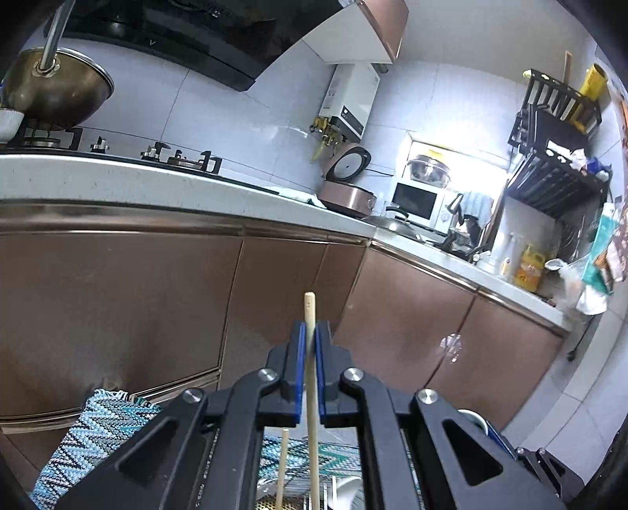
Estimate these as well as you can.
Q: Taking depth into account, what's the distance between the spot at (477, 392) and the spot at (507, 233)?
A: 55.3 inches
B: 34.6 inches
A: B: 34.6 inches
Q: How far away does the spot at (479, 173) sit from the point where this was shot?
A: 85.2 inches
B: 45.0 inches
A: B: 45.0 inches
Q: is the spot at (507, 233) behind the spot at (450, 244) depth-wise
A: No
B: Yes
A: B: Yes
